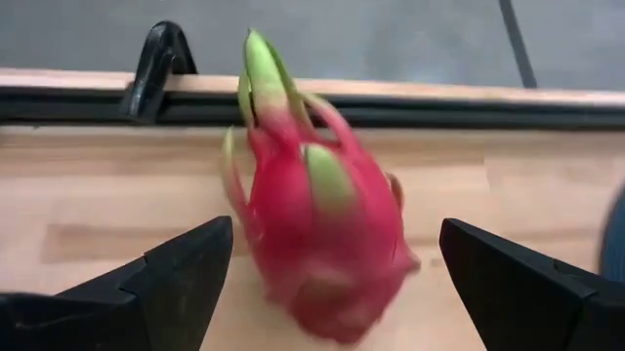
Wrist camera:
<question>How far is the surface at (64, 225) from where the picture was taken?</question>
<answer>That's 0.209 meters.</answer>
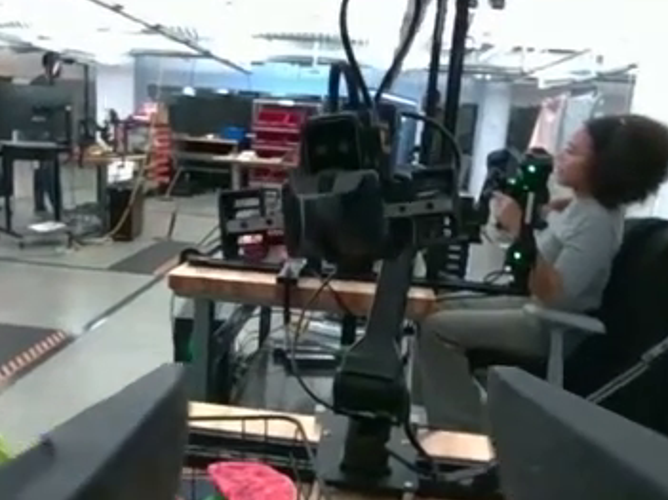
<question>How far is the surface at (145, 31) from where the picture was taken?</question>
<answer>That's 5.398 meters.</answer>
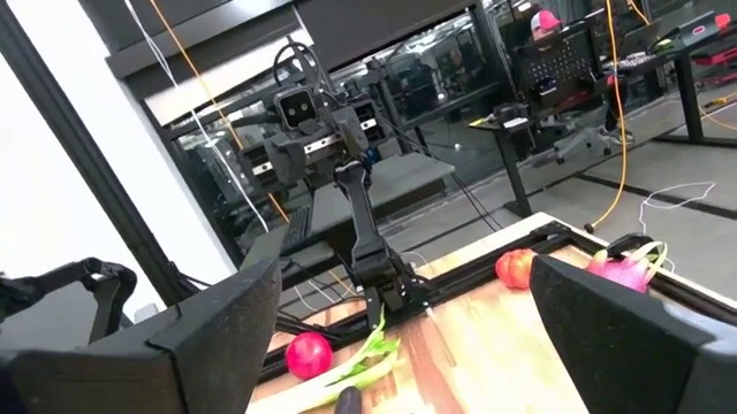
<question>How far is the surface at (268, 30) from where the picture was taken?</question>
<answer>That's 3.192 meters.</answer>
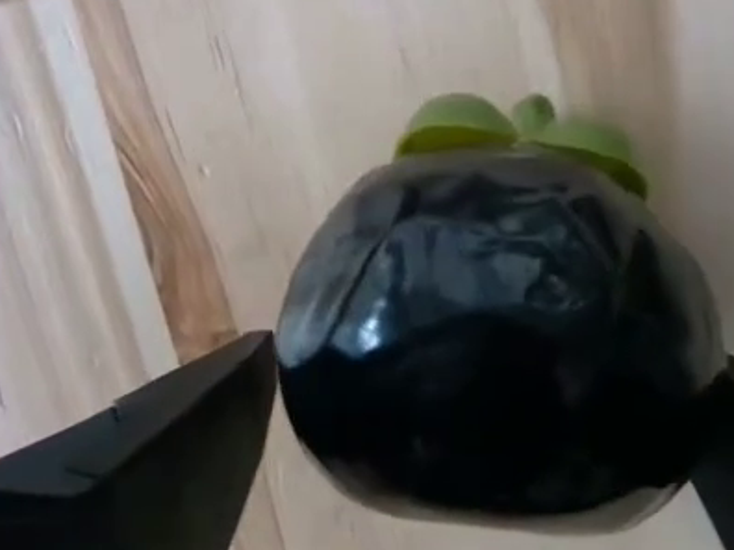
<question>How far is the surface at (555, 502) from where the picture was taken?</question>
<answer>That's 0.071 meters.</answer>
